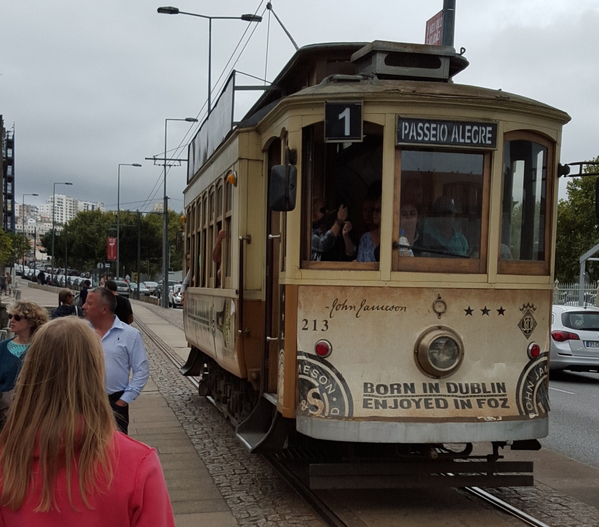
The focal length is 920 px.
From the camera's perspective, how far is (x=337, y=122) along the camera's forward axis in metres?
6.44

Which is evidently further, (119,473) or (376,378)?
(376,378)

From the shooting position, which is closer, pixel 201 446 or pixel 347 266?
pixel 347 266

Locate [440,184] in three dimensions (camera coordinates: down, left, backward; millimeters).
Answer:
(-576, -1029, -6651)

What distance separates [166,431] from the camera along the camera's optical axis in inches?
432

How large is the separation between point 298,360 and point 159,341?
20.1 meters

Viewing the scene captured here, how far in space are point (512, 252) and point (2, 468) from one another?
516cm

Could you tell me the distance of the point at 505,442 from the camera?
22.6 feet

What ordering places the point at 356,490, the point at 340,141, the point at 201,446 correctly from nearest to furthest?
the point at 340,141 → the point at 356,490 → the point at 201,446

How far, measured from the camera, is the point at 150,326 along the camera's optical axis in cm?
3435

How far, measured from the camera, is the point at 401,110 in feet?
21.5

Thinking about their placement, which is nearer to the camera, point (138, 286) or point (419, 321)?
point (419, 321)

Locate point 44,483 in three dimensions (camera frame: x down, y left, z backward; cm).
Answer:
(52, 61, -222)

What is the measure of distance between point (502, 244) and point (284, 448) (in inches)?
90.0

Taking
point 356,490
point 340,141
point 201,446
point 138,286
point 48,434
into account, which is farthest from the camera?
point 138,286

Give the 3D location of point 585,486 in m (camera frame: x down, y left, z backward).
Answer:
(1.94, -2.49, -8.02)

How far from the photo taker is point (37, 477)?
2245mm

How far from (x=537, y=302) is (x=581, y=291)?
2066cm

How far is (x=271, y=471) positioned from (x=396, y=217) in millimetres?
3002

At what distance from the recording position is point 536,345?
22.2 ft

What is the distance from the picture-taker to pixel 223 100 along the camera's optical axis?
9813mm

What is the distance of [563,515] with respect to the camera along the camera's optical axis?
6.88m

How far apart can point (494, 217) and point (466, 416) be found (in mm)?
1455
